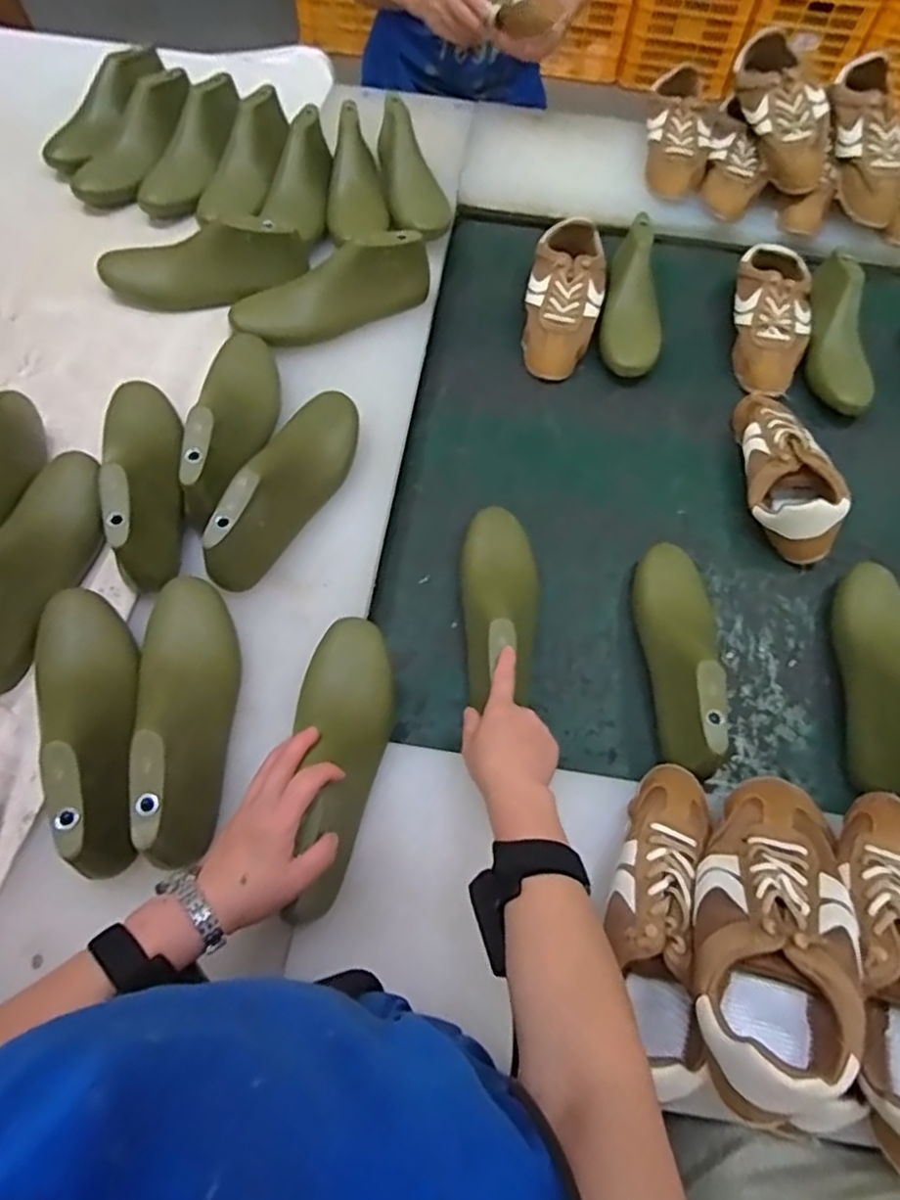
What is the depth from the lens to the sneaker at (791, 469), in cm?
80.7
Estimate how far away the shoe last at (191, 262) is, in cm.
82.5
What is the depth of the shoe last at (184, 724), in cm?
57.4
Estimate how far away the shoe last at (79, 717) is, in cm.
56.7
